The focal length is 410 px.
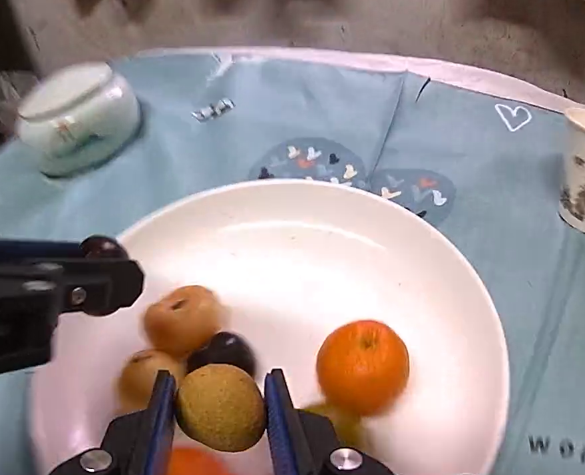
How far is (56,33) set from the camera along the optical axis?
1.149 metres

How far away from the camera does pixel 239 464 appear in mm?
177

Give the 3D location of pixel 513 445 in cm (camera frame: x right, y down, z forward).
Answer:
(12.2, 10.3, 17.4)

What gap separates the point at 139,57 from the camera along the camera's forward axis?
595 millimetres

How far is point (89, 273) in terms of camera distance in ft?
0.414

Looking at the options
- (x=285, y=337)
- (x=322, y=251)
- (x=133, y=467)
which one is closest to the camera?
(x=133, y=467)

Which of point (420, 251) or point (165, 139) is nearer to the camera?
point (420, 251)

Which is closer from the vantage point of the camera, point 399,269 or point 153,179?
point 399,269

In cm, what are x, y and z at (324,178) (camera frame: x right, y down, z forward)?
(2.7, -4.8, 33.5)

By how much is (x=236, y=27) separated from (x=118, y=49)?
429 millimetres

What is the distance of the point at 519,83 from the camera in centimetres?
41.6

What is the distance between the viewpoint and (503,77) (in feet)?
1.405

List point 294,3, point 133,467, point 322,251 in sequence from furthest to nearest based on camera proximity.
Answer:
point 294,3 → point 322,251 → point 133,467

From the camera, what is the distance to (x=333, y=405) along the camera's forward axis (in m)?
0.178

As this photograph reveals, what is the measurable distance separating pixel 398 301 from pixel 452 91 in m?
0.288

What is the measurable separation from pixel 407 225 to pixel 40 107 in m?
0.352

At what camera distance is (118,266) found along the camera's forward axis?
0.139 metres

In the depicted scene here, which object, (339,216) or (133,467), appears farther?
(339,216)

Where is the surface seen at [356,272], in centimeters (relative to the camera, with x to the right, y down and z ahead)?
(4.0, 2.1, 25.4)

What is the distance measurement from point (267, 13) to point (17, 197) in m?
0.813

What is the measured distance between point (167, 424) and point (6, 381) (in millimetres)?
204

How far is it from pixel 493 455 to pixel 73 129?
405mm

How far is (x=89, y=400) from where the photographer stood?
19.8 cm
